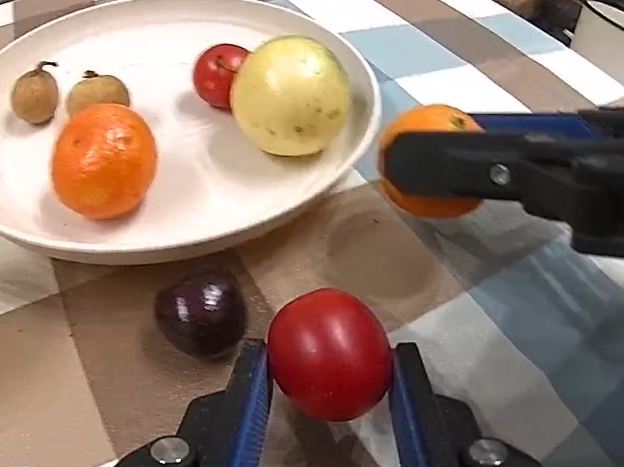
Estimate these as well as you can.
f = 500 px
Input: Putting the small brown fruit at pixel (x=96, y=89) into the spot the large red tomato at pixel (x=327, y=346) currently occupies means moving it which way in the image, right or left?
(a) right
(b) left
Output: (a) right
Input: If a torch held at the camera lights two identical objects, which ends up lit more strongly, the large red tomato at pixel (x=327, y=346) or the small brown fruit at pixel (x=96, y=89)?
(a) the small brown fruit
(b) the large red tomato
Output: (b) the large red tomato
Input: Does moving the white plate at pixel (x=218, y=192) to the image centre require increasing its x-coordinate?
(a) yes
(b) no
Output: (a) yes
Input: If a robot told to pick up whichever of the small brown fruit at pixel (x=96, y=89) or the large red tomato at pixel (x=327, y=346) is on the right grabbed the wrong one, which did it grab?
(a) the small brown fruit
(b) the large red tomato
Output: (a) the small brown fruit
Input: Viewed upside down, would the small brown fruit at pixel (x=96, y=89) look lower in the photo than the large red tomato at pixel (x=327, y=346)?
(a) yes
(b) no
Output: (a) yes
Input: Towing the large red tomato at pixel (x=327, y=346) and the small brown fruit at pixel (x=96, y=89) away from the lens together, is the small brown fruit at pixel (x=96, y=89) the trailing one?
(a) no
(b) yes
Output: (a) no
